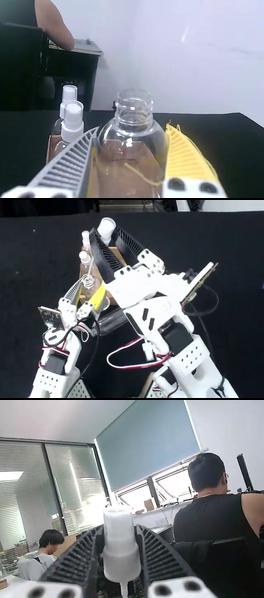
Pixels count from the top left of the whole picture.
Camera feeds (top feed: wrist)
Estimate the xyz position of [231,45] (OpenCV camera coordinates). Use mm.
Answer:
(434, -213, 782)

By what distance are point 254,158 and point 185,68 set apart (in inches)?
23.29

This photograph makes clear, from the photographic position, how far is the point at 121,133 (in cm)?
10.7

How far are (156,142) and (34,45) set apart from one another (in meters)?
0.522

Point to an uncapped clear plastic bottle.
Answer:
(132, 136)

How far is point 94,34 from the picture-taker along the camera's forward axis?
1.519 m

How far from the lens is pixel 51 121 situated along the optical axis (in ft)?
1.420

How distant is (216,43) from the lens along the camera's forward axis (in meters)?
0.840

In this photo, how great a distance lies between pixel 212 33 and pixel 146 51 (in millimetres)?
478

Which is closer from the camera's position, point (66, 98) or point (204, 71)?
point (66, 98)

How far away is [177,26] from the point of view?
40.18 inches

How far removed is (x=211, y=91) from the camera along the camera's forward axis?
854 mm

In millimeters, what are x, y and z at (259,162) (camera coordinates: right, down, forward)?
(325, 161, 459)

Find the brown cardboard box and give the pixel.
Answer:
(52, 144)

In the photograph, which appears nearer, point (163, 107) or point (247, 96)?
point (247, 96)

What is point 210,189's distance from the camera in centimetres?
7.5

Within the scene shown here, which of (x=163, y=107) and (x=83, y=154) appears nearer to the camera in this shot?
(x=83, y=154)

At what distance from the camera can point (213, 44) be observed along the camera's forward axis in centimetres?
85.1

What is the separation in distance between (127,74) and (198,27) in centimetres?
69.1
